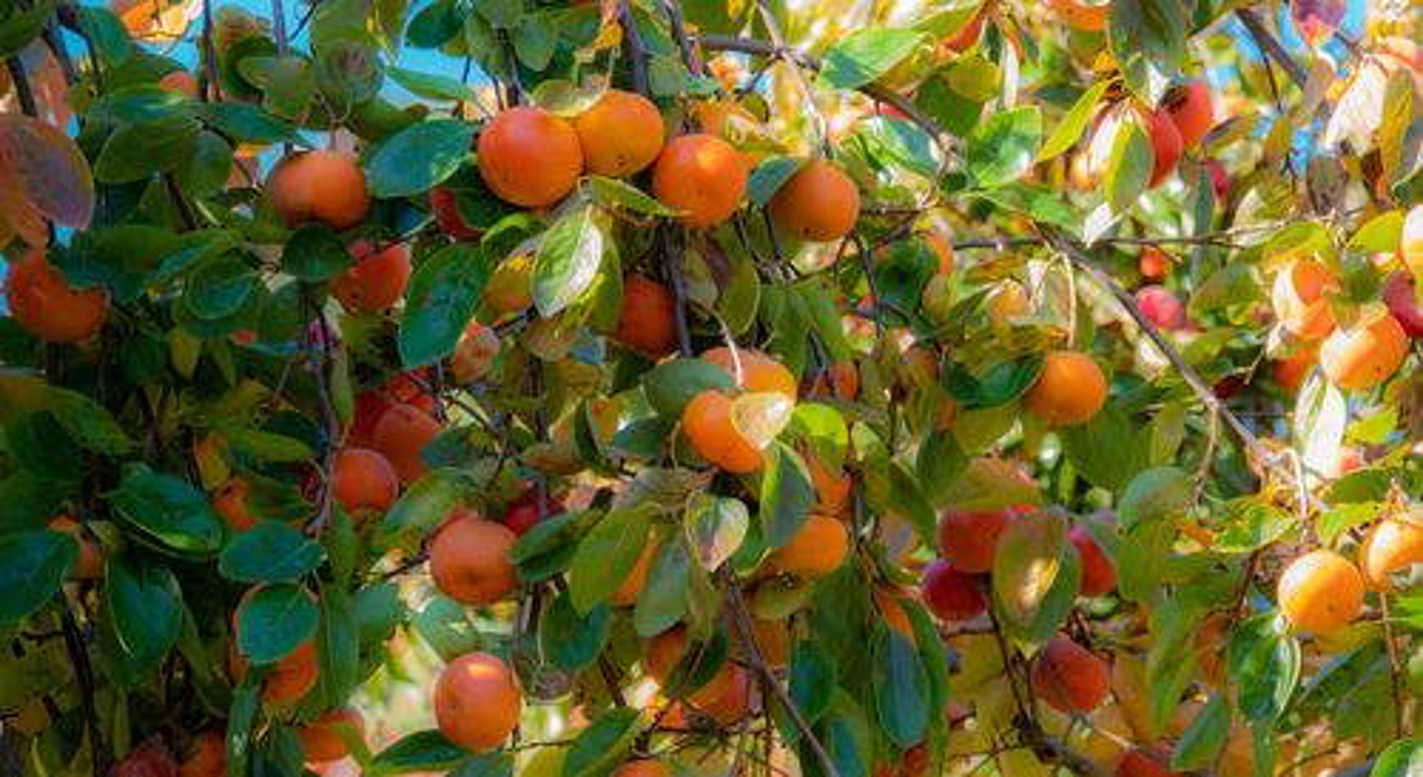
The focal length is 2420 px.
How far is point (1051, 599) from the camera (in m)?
1.824
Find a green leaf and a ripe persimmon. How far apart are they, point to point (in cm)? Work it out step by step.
Green leaf: pixel (340, 644), depth ≈ 159.1 cm
Ripe persimmon: pixel (530, 157), depth ≈ 155.6 cm
Offset across the image ≈ 34.1 cm
Depth offset = 159.1 - 155.6 = 3.5 cm
Distance = sqrt(offset across the image^2 + depth offset^2) = sqrt(34.1^2 + 3.5^2) = 34.3 cm
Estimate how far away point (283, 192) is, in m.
1.688
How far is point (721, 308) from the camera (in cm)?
165.0
